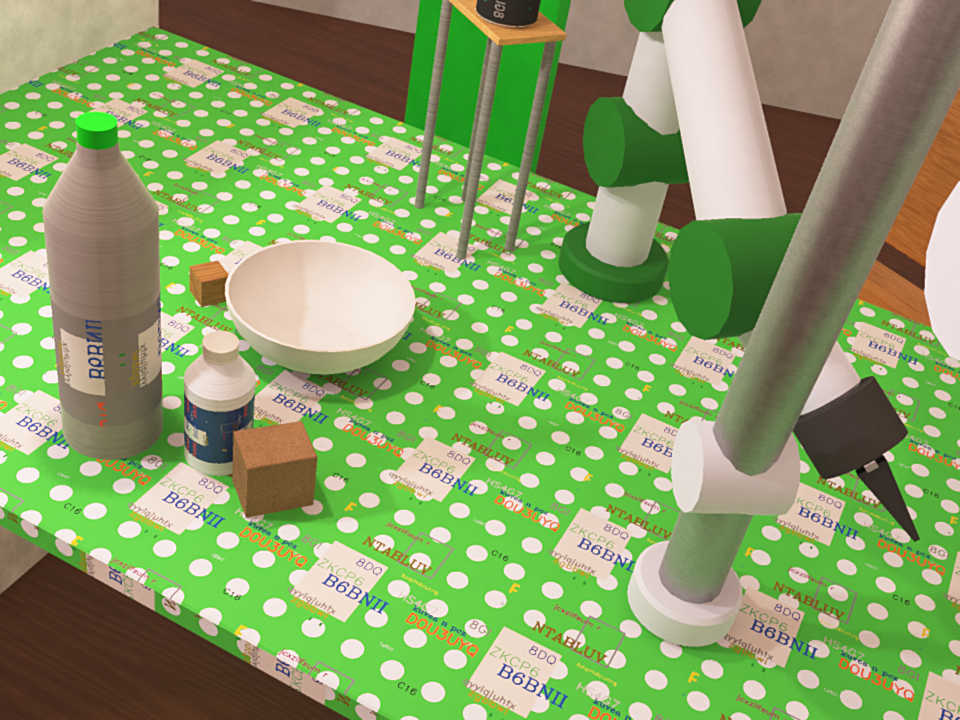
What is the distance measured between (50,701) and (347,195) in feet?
3.164

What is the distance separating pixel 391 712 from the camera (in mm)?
885

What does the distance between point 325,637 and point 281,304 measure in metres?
0.423

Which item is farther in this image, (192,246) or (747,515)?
(192,246)

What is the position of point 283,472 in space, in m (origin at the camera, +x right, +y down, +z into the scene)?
(-0.167, 0.095, 0.996)

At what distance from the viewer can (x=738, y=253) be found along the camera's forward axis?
915 mm

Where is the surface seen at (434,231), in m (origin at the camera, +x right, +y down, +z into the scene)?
(-0.055, -0.155, 1.416)

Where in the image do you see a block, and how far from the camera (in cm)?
(208, 283), 121.8 cm

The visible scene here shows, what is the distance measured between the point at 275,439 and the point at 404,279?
27.4 centimetres

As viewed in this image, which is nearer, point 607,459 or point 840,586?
point 840,586

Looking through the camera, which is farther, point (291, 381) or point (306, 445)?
point (291, 381)

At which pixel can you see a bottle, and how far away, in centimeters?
(217, 403), 99.5 centimeters

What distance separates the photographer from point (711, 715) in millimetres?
928

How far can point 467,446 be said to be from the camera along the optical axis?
3.700 feet

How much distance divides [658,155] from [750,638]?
20.57 inches

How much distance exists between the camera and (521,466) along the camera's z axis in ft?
3.666

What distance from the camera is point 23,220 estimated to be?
130.4cm

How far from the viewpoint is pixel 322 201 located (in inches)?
56.28

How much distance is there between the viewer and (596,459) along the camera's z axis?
1.141 metres
